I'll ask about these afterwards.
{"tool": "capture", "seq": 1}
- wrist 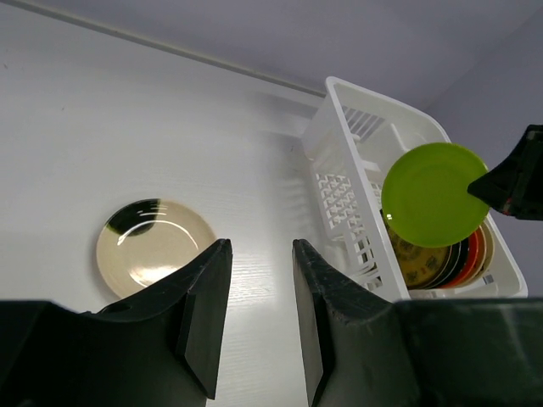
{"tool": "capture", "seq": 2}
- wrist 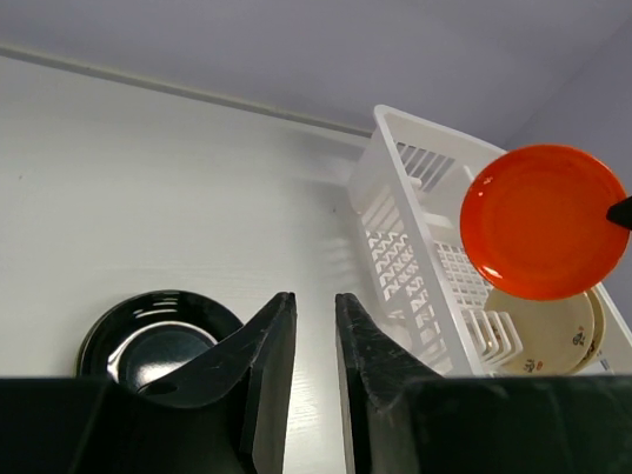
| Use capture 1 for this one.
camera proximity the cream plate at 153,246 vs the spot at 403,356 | The spot at 403,356. |
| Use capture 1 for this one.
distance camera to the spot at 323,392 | 7.5 centimetres. |
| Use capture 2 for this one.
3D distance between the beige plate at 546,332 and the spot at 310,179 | 39.1 centimetres. |
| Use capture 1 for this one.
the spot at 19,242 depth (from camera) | 35.5 centimetres. |
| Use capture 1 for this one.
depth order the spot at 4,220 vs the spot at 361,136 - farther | The spot at 361,136. |
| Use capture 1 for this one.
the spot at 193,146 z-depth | 53.9 centimetres. |
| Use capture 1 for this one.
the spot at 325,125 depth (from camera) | 57.8 centimetres. |
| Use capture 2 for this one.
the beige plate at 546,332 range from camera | 58.3 centimetres. |
